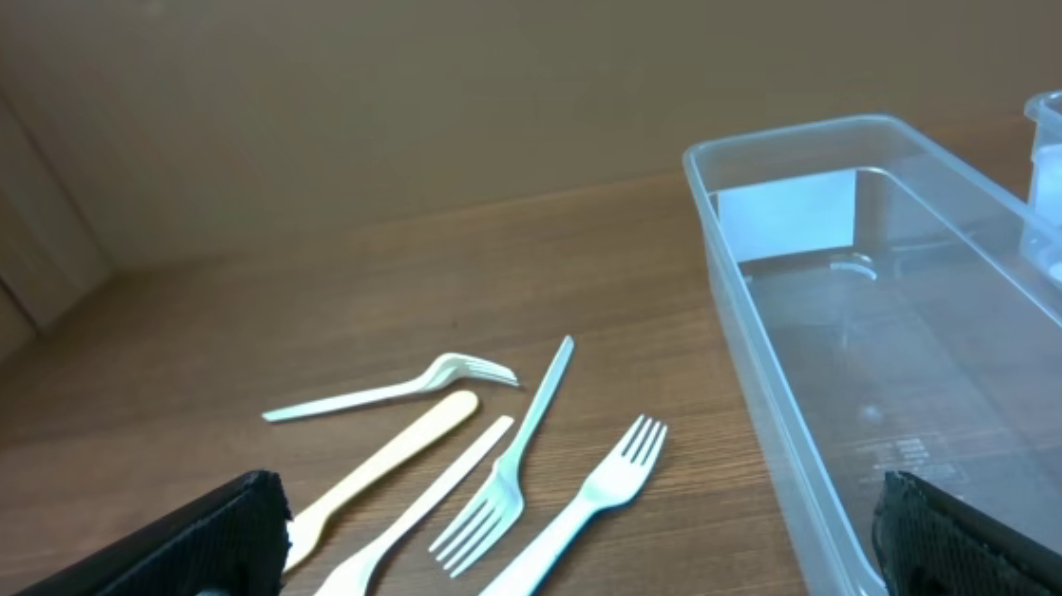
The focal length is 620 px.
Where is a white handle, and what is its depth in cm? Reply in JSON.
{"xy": [455, 409], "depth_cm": 36.6}
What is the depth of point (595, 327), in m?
0.415
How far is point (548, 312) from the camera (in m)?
0.441
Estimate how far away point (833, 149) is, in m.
0.384
